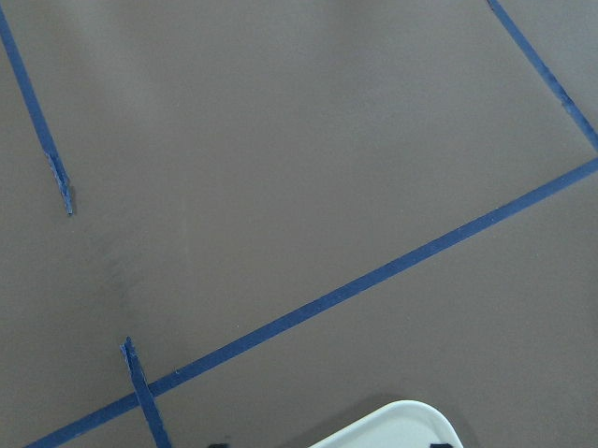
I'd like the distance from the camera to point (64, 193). approximately 33.9 centimetres
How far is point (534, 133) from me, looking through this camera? approximately 35.8 centimetres
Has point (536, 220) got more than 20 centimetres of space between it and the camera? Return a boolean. true
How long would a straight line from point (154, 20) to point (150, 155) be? approximately 12.7 centimetres
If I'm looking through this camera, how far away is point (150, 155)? approximately 34.8 centimetres
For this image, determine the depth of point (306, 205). approximately 34.0 centimetres
